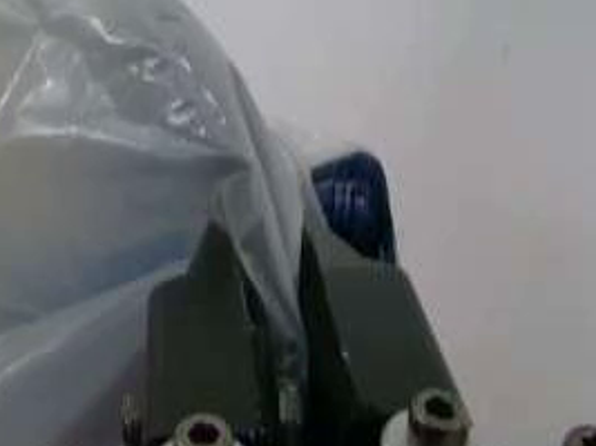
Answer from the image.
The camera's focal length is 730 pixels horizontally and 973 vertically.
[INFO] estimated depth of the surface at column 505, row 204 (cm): 41.7
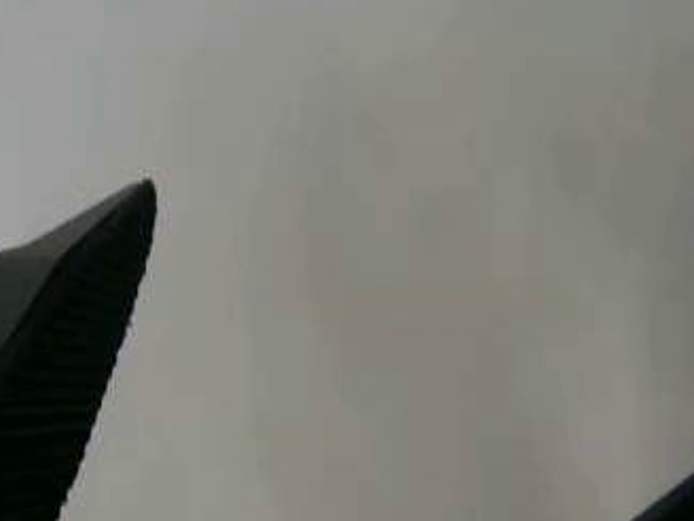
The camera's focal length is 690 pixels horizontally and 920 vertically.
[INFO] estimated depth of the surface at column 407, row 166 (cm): 43.7
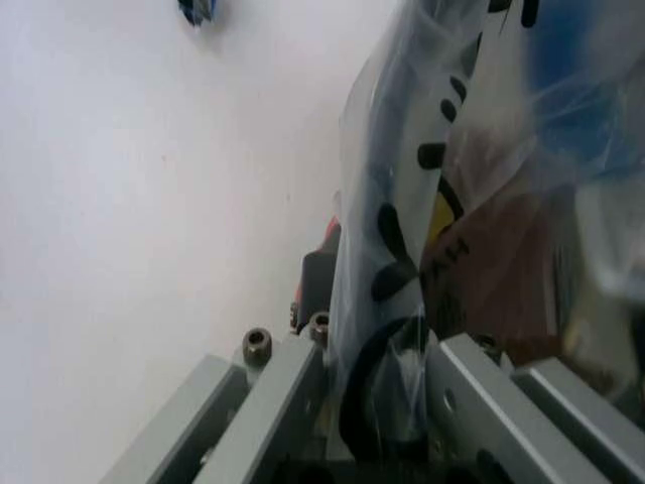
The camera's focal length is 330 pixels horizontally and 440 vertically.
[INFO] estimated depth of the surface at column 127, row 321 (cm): 35.9
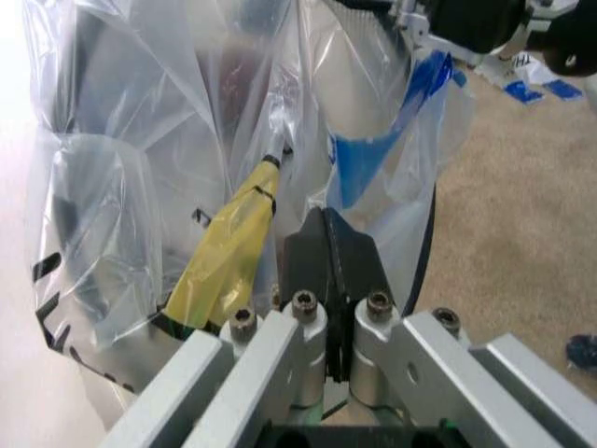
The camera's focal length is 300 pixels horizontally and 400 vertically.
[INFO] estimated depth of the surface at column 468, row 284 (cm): 54.0
